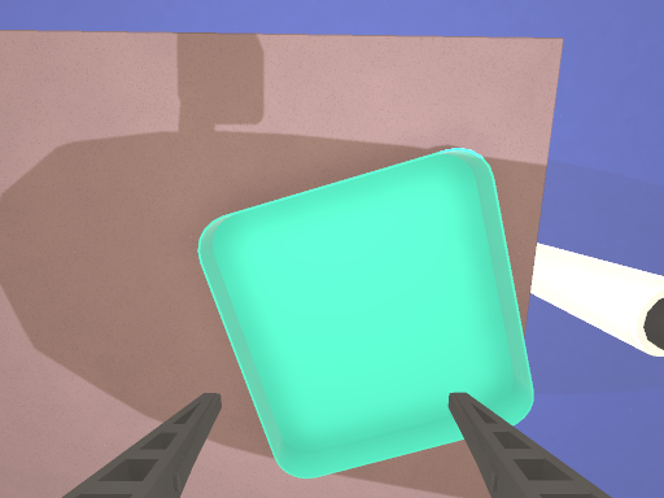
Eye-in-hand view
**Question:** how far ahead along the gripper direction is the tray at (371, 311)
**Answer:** Approximately 236 mm.

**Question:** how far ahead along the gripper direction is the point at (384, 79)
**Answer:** Approximately 245 mm.

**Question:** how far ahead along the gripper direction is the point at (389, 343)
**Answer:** Approximately 235 mm.

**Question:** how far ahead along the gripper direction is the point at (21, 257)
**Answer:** Approximately 233 mm.

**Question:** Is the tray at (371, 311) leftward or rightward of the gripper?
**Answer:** Right.

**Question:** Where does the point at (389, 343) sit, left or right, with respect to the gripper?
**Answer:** Right.

